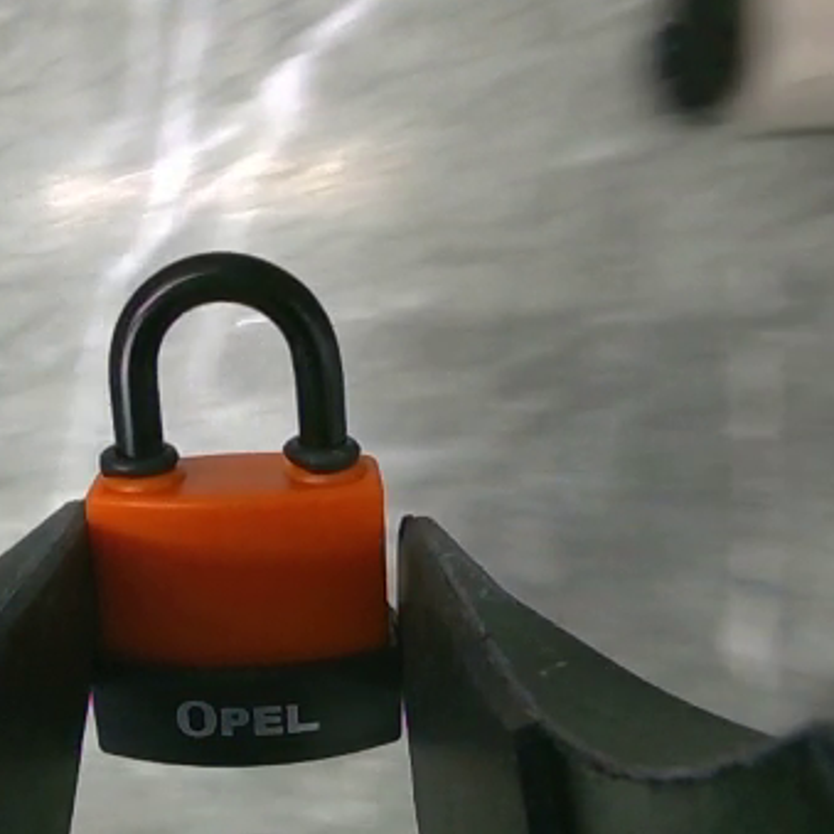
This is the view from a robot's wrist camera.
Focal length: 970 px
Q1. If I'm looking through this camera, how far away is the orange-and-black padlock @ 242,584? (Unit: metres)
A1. 0.131 m

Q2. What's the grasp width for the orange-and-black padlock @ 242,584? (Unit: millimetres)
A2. 41 mm

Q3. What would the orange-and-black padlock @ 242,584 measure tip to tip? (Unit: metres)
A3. 0.071 m

